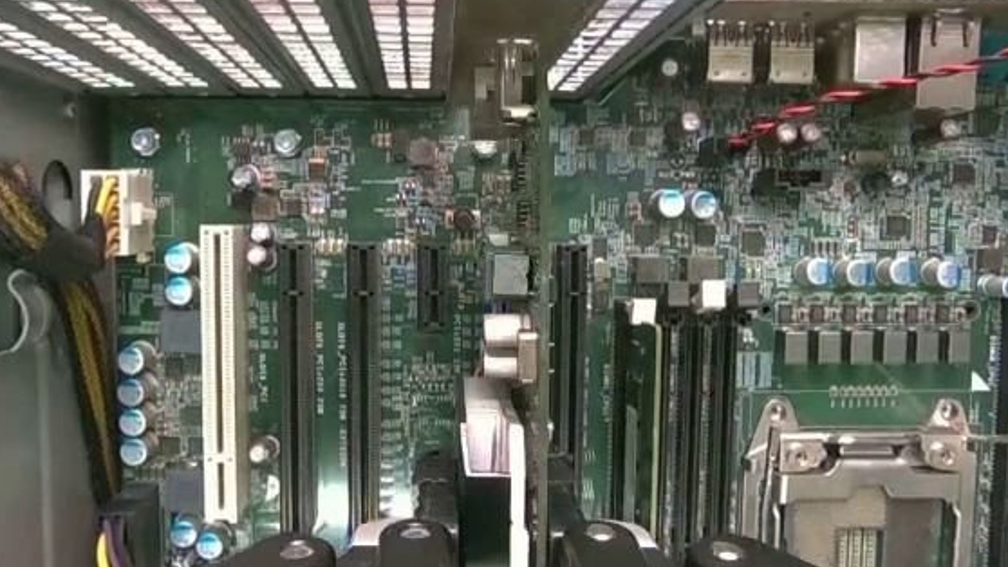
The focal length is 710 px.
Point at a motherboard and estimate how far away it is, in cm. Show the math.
Pixel: (772, 322)
Opposite edges: (117, 291), (998, 348)
Size in pixels = √((998 - 117)² + (348 - 291)²) = 883 px
True size ≈ 27.4 cm
Depth = focal length × true size / size in pixels = 710 × 27.4 / 883 = 22.0 cm
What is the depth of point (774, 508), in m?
0.221
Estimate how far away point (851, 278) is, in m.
0.212
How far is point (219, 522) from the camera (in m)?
0.217
